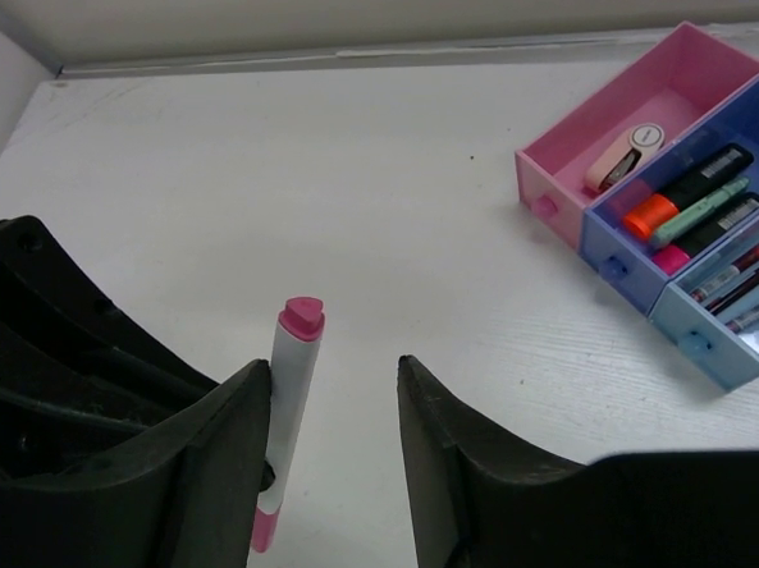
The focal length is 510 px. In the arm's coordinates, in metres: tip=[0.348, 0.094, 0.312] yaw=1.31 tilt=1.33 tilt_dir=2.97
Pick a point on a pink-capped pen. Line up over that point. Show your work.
Pink-capped pen: pixel (300, 328)
Going straight down, the gripper lands at: (334, 368)
Gap right in the image ≈ -0.002 m
Gap up in the image ≈ 0.006 m
Image right, in the arm's axes = (cos(yaw), sin(yaw)) = (cos(1.31), sin(1.31)) = (0.258, 0.966)
Image up, in the arm's axes = (-sin(yaw), cos(yaw)) = (-0.966, 0.258)
Move = gap right × image right + gap up × image up = -0.002 × (0.258, 0.966) + 0.006 × (-0.966, 0.258) = (-0.006, 0.000) m
Target = tip + move = (0.348, 0.094) + (-0.006, 0.000) = (0.342, 0.094) m
Distance to move = √((-0.006)² + 0.000²) = 0.006 m
Lined up before the move (within 0.02 m)? 0.006 < 0.02, so yes
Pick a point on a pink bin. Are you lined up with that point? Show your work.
Pink bin: pixel (691, 72)
Going straight down, the gripper lands at: (334, 368)
Gap right in the image ≈ 0.221 m
Gap up in the image ≈ 0.298 m
Image right, in the arm's axes = (cos(yaw), sin(yaw)) = (cos(1.31), sin(1.31)) = (0.258, 0.966)
Image up, in the arm's axes = (-sin(yaw), cos(yaw)) = (-0.966, 0.258)
Move = gap right × image right + gap up × image up = 0.221 × (0.258, 0.966) + 0.298 × (-0.966, 0.258) = (-0.231, 0.290) m
Target = tip + move = (0.348, 0.094) + (-0.231, 0.290) = (0.117, 0.384) m
Distance to move = √((-0.231)² + 0.290²) = 0.371 m
Lined up (within 0.02 m)? 0.371 ≥ 0.02, so no
